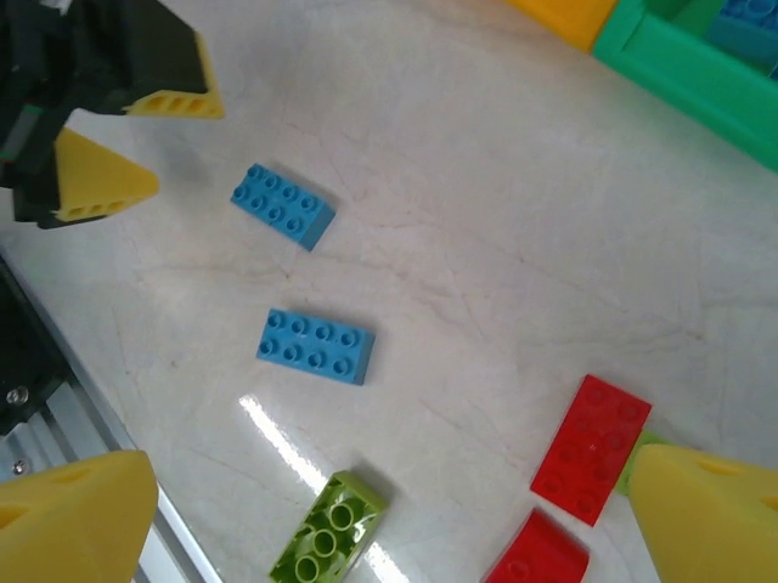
<question>If crop_x is updated from the lime green brick located at (328, 532)'s center x to the small red brick located at (535, 552)'s center x, does the crop move toward the right or left?</question>
<answer>right</answer>
<question>In image coordinates where y increases downward, which object has the bigger y value: the long red brick located at (592, 448) or the small red brick located at (535, 552)?</question>
<answer>the small red brick</answer>
<question>With only leftward moves allowed in the camera's view, which of the long red brick located at (592, 448) or the lime green brick located at (328, 532) should be moved to close the gap between them?</question>
<answer>the long red brick</answer>
<question>Camera's-eye view: which sideways move, left or right, would risk hitting the long red brick located at (592, 448)?</question>
<answer>right</answer>
<question>Want the small red brick located at (535, 552) closer to the image centre? Push it from which side, right or left?</question>
<answer>right</answer>
